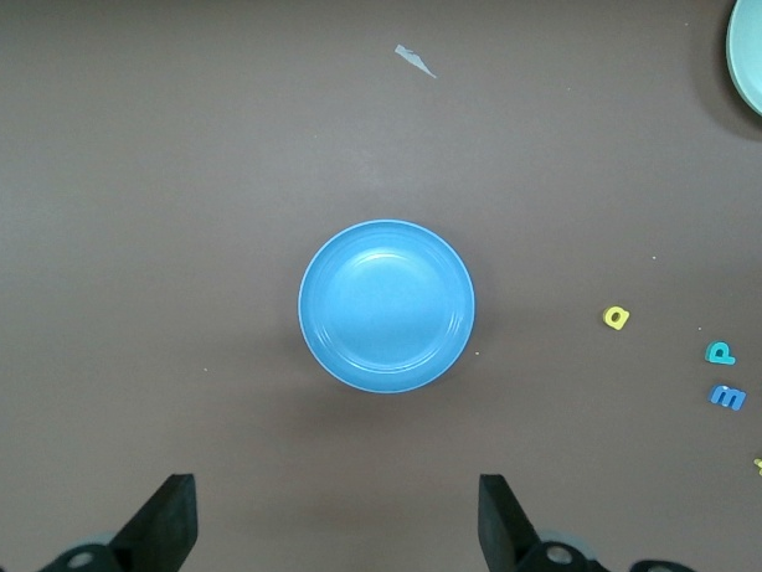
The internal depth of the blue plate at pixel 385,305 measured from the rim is 1.8 cm.
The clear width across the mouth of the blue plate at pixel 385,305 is 18.6 cm.
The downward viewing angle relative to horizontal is 84 deg.
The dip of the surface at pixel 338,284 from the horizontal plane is 10 deg.
